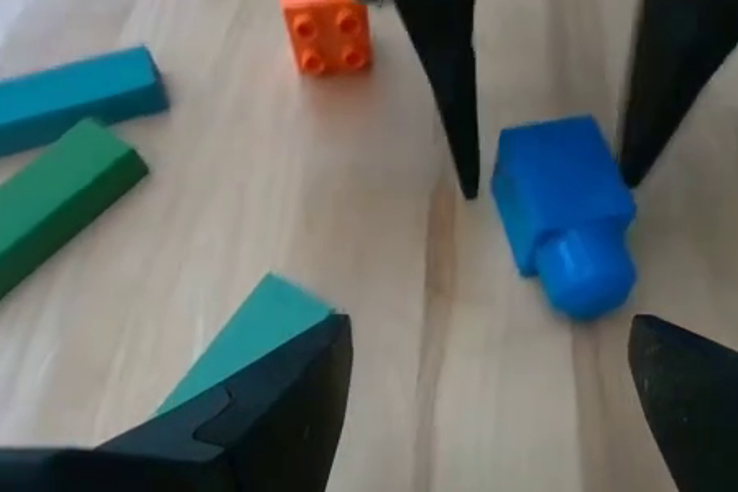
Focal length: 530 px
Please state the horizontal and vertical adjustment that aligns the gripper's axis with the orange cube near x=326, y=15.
5.2 cm left; 7.1 cm up
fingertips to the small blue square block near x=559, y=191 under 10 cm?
yes
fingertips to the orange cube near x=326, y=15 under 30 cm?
yes
